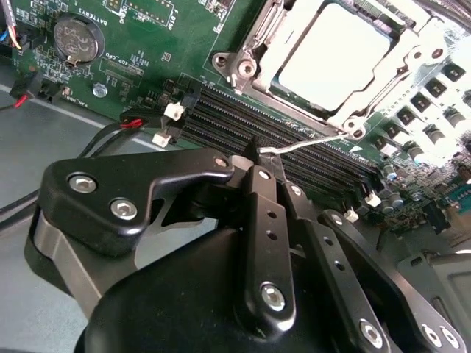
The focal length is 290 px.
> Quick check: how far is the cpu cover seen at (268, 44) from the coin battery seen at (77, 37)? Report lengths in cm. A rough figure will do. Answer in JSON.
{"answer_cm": 9}
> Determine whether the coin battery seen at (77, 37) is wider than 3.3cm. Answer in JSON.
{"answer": false}
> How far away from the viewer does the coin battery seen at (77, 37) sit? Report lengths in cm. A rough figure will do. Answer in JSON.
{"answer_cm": 14}
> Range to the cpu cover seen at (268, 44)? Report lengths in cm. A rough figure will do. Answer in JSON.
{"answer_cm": 14}
